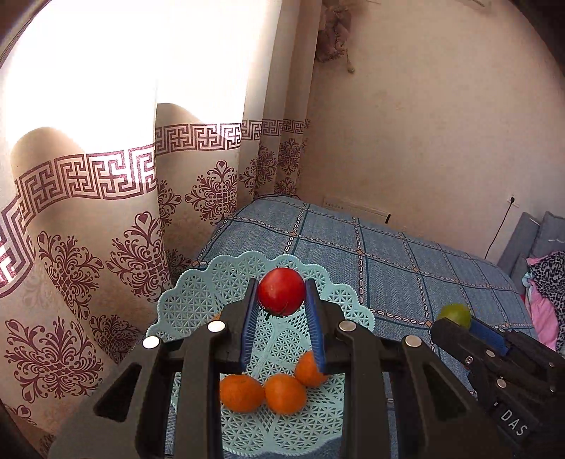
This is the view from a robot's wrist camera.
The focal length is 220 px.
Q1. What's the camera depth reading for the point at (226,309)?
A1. 9.4 centimeters

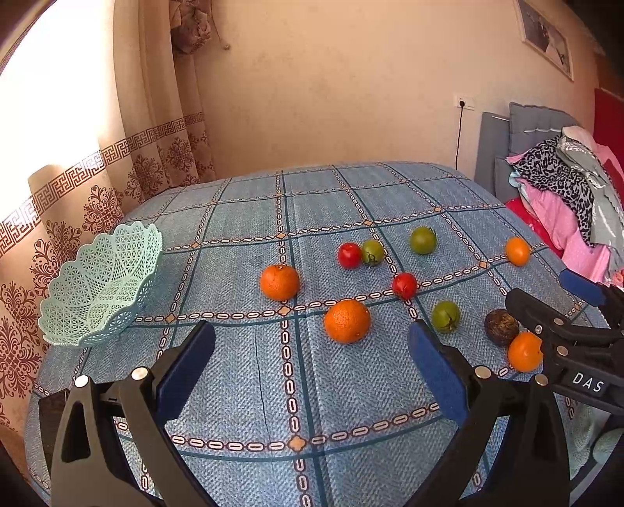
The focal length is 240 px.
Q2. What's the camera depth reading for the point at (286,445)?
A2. 13.4 centimeters

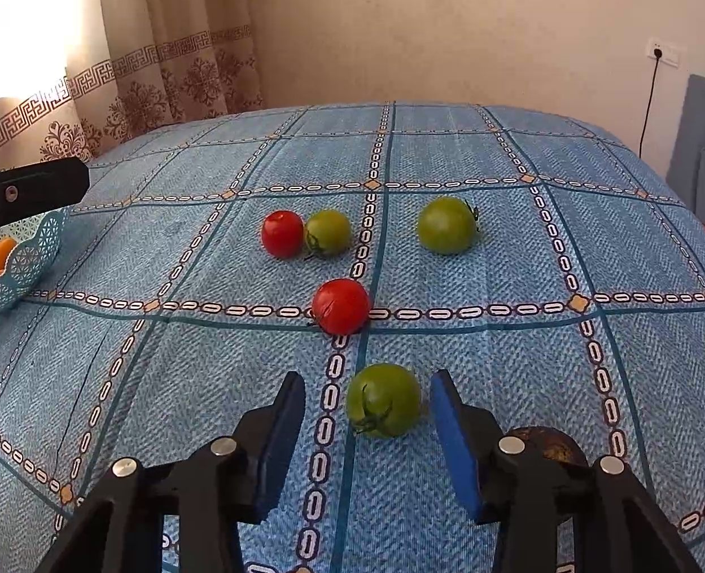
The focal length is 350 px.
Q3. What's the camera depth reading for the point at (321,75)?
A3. 107.7 centimeters

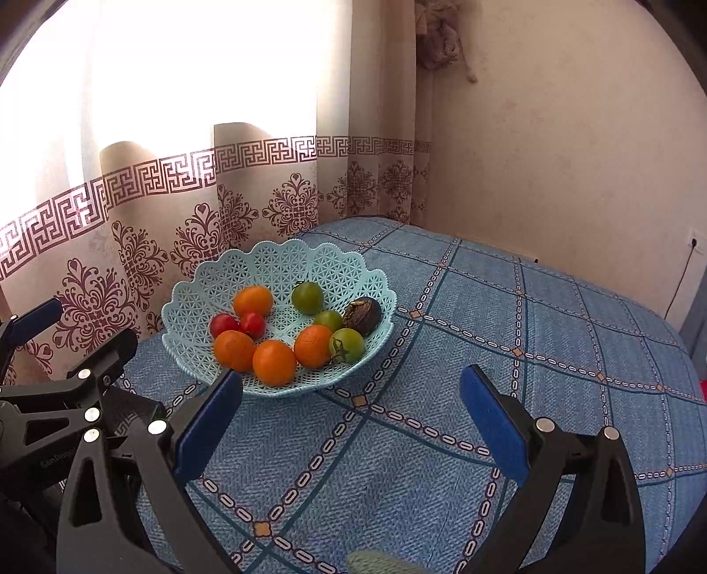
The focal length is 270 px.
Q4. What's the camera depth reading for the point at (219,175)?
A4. 39.9 centimeters

